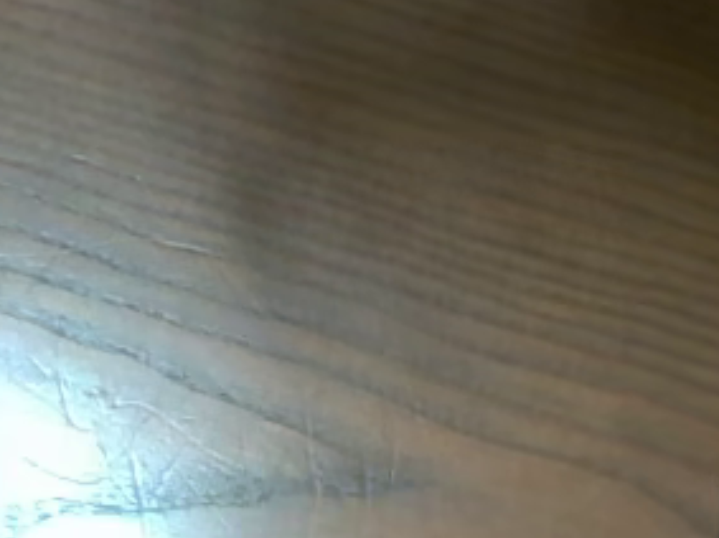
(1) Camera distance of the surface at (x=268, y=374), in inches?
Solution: 7.6 inches.
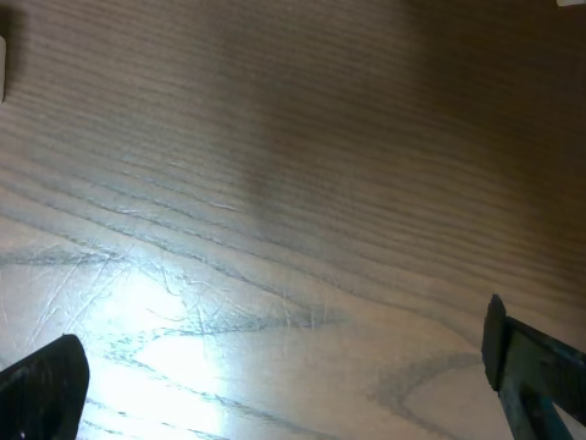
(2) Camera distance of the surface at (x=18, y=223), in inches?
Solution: 7.1 inches.
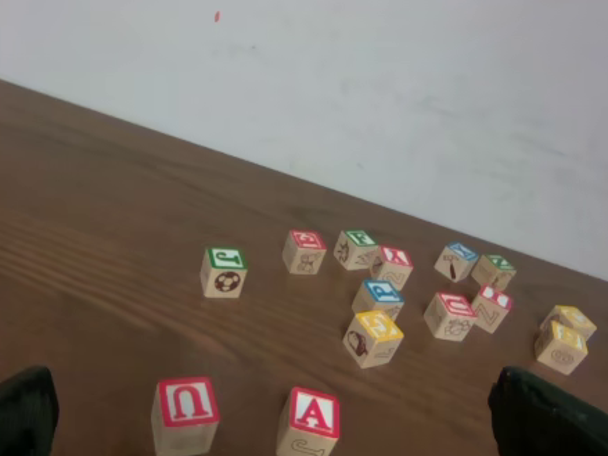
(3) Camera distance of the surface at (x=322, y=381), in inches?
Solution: 12.8 inches.
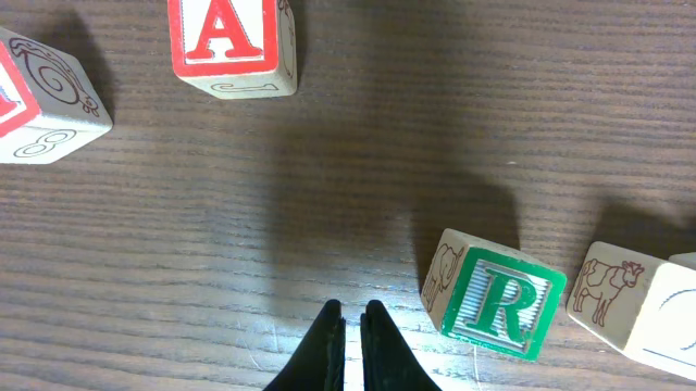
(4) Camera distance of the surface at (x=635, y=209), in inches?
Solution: 5.0 inches.
